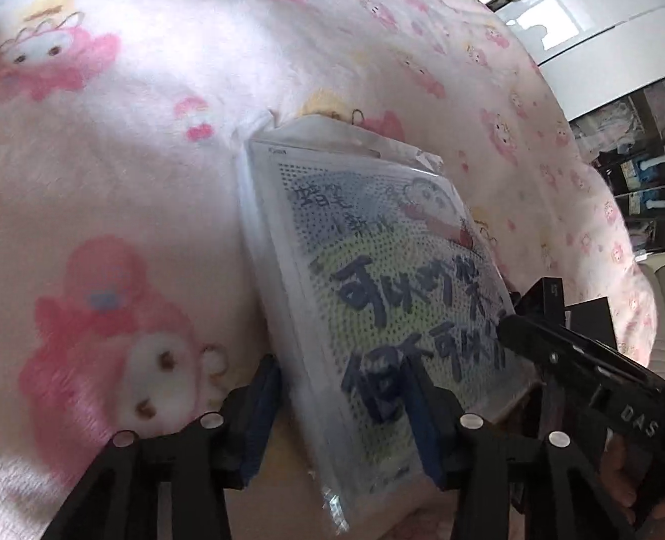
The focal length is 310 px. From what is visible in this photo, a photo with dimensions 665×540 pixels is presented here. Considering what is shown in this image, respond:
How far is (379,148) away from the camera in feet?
0.57

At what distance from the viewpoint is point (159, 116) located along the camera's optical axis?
0.10 m

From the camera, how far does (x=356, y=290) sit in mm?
117

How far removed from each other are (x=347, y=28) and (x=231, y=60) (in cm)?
11.7

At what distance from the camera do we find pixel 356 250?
0.12 meters

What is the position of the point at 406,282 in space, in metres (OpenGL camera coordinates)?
(0.031, -0.005, -0.129)

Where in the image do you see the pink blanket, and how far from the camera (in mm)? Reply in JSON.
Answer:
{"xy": [114, 132], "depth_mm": 88}

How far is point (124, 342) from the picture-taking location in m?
0.07

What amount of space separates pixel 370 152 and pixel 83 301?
0.510ft

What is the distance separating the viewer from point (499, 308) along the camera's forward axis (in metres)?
0.16

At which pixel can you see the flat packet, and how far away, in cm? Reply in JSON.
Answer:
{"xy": [380, 298], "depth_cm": 12.0}

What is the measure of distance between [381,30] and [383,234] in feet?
0.82

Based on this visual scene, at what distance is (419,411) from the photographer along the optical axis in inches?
3.35

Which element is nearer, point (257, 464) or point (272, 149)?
point (257, 464)

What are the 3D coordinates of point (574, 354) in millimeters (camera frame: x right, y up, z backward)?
(90, -30, -85)

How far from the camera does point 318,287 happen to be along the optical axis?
11.1 cm

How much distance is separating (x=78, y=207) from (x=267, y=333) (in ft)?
0.28

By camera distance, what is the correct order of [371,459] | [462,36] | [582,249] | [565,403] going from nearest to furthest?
[371,459], [565,403], [462,36], [582,249]

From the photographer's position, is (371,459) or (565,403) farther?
(565,403)
